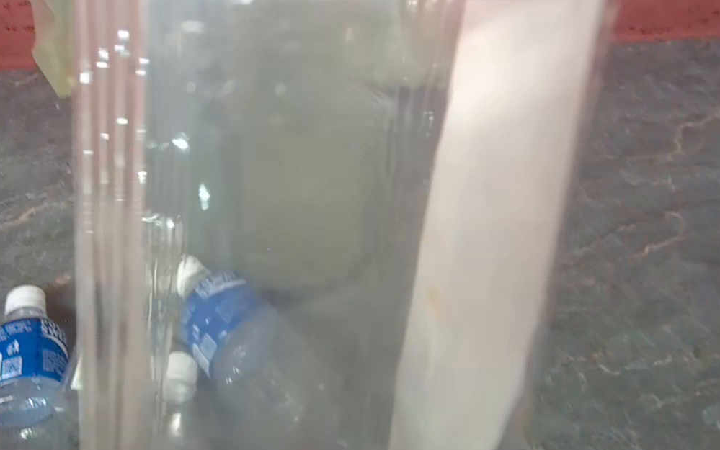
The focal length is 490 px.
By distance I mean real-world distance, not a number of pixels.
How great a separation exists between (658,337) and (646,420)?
0.196 feet

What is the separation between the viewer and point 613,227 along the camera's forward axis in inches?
18.08

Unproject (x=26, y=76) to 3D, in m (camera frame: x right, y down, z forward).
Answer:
(-0.516, -0.211, 0.652)

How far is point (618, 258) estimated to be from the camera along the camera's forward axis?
44.1cm

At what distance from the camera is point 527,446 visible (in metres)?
0.356

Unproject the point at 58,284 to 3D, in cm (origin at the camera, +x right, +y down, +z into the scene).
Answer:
(-28.8, 5.4, 43.2)

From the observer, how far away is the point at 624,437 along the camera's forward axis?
36.4cm

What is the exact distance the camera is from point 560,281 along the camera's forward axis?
16.90 inches

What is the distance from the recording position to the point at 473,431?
3.32 inches

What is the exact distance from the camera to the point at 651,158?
1.655 feet

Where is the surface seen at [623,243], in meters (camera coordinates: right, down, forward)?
(0.208, 0.008, 0.450)

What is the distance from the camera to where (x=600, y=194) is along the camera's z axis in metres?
0.481

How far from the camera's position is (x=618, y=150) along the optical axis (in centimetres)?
51.3
